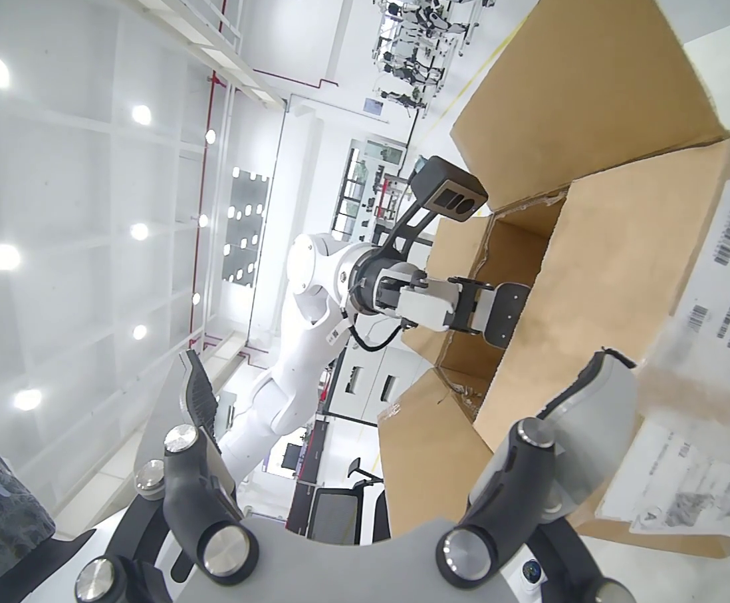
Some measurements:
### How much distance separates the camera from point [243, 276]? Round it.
19 ft

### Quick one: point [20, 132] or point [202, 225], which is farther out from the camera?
Point [202, 225]

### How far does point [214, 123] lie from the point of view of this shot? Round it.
16 ft

